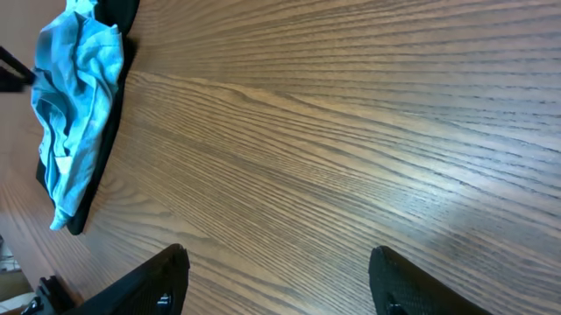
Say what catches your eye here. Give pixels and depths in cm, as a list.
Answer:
- blue shirt (74, 115): 41.2 cm

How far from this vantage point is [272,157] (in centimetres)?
27.2

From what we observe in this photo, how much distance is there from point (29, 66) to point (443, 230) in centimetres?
90.8

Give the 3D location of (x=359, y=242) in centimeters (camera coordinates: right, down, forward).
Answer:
(6.2, 6.6, 21.6)

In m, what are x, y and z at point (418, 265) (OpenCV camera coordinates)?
(0.096, 0.075, 0.192)

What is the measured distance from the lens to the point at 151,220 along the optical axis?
1.176 ft

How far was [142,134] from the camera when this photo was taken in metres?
0.40

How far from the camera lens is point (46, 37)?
38.7 centimetres

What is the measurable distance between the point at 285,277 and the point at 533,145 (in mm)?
200

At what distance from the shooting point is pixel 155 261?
0.253 feet

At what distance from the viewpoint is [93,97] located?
1.340ft

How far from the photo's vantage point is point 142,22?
44.8 centimetres

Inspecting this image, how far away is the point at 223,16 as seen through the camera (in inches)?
13.54

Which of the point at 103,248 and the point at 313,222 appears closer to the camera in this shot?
the point at 313,222

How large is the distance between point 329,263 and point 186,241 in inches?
6.72

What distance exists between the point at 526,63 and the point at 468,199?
0.304ft

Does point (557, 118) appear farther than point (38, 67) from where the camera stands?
No

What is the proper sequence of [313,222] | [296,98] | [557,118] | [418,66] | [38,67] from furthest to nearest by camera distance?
1. [38,67]
2. [296,98]
3. [313,222]
4. [418,66]
5. [557,118]
